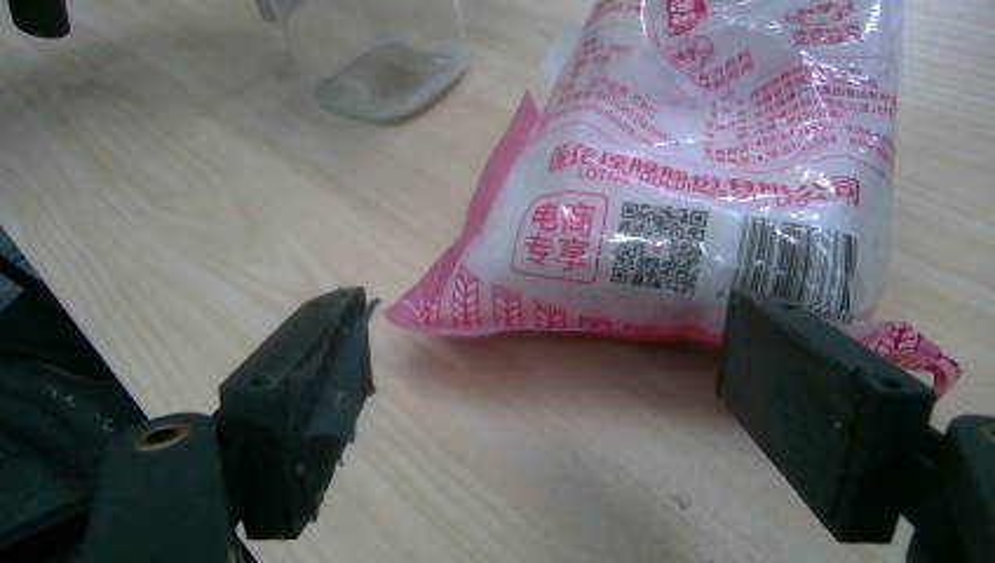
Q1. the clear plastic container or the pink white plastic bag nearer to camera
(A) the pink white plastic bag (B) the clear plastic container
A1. A

